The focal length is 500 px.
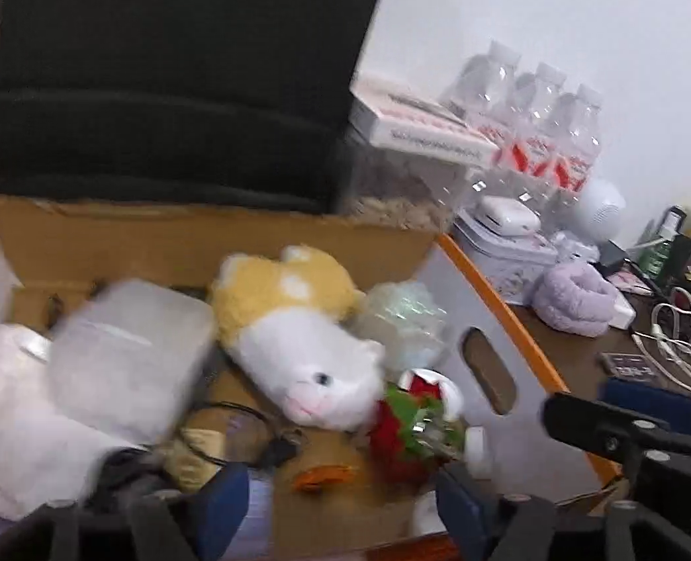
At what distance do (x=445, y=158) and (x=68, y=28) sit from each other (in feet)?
0.88

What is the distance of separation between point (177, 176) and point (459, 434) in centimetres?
25.2

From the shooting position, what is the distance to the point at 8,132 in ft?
0.90

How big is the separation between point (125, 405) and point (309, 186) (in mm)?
218

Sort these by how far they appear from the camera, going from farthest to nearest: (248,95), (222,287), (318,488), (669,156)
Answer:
(669,156), (248,95), (222,287), (318,488)

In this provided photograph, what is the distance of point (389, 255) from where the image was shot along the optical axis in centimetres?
35.3

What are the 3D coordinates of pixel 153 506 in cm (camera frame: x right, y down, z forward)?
(-3.9, 4.5, 8.7)

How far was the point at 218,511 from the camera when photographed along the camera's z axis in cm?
10.2

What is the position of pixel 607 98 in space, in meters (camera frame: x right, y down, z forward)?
(0.303, -0.224, 0.493)

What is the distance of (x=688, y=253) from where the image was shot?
0.61m

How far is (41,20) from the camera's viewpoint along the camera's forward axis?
0.24 m

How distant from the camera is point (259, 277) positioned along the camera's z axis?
10.57 inches

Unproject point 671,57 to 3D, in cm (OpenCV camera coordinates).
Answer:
(39.7, -29.5, 46.8)

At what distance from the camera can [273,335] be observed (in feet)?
0.81

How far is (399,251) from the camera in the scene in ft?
1.17

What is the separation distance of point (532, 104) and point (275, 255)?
324mm

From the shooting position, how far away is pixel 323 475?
23.0 centimetres

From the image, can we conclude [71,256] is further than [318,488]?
Yes

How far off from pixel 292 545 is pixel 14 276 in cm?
24.6

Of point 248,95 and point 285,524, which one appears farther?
point 248,95

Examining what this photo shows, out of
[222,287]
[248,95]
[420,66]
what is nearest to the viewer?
[222,287]

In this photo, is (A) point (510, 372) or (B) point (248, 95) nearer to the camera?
(A) point (510, 372)

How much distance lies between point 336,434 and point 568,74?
0.45m
